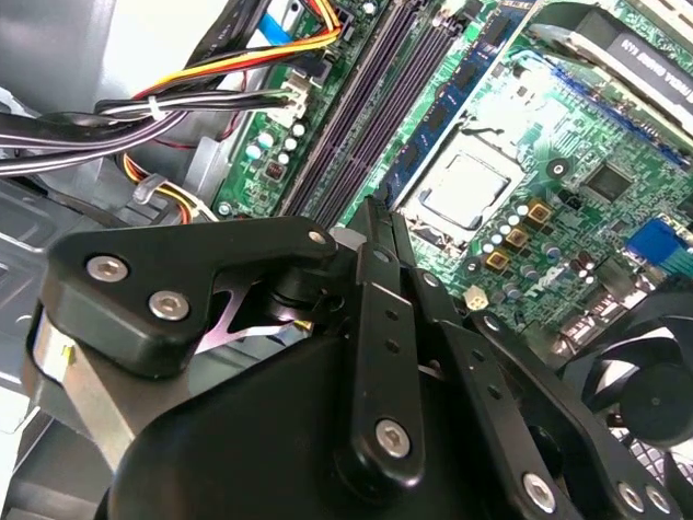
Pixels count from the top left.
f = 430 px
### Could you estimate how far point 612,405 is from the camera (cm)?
Maybe 21.6 cm.

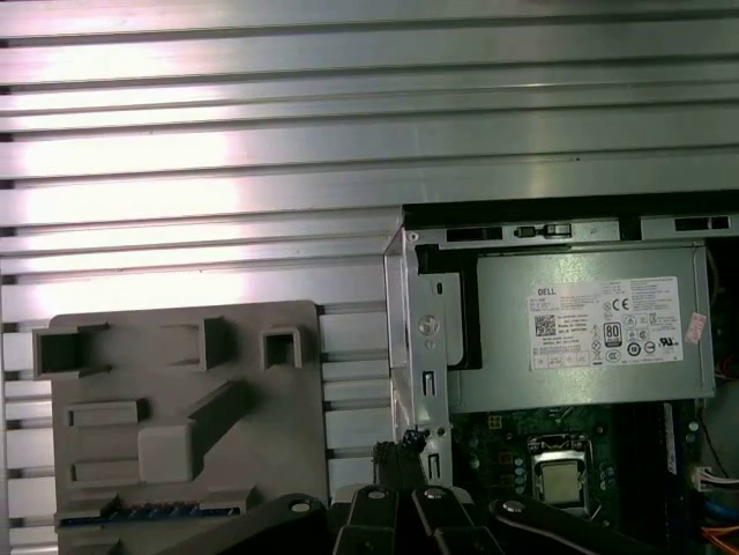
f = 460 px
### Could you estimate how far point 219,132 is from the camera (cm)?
Maybe 38.4 cm.

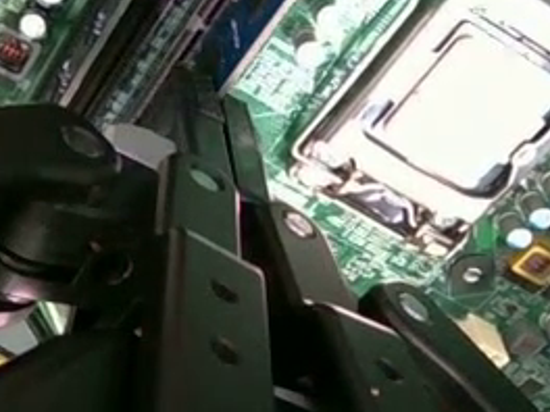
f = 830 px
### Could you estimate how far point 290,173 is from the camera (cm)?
Maybe 20.8 cm.

